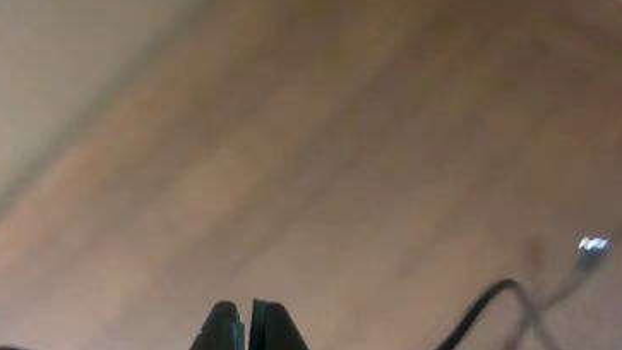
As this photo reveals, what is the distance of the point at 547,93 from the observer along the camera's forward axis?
476 mm

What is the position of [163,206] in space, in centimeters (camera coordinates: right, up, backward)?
(-14.3, -3.1, -53.2)

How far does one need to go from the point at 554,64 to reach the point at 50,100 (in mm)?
475

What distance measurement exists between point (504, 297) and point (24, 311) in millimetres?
435

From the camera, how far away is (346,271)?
0.467m

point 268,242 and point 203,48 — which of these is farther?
point 203,48

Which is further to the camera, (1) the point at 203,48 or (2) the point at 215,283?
(1) the point at 203,48

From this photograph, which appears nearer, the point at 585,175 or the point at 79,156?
the point at 585,175

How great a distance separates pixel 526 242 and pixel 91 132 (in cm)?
43.6

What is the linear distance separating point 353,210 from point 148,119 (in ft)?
0.794

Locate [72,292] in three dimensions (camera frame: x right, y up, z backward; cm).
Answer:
(-23.0, -11.3, -52.5)

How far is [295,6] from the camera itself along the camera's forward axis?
1.879 feet

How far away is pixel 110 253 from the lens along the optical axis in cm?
52.8

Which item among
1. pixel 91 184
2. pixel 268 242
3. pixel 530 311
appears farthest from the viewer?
pixel 91 184

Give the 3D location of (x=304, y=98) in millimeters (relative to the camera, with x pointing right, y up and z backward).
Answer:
(-8, 74, -532)

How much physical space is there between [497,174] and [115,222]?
353mm

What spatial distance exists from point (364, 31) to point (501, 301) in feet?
0.883

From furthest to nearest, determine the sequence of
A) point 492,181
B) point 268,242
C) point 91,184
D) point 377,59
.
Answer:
point 91,184 → point 377,59 → point 268,242 → point 492,181

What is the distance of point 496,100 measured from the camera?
0.484 m

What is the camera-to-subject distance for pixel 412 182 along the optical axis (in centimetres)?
47.9

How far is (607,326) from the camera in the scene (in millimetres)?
412

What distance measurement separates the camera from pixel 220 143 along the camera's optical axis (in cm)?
54.0

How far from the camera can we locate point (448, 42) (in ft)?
1.686
